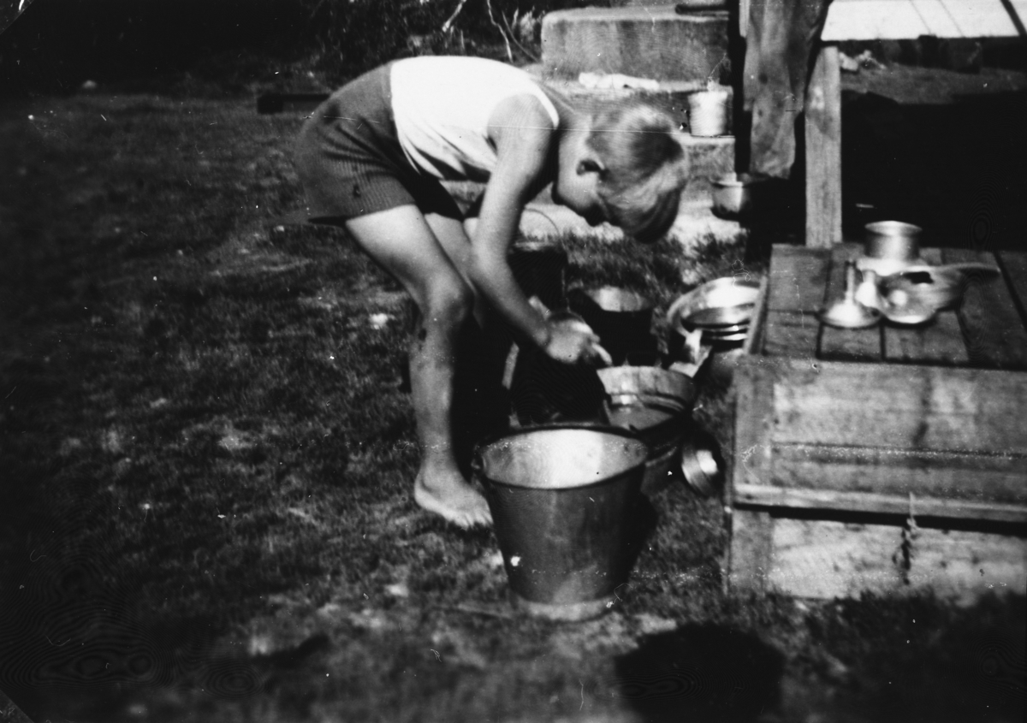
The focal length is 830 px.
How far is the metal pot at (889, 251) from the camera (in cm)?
313.5
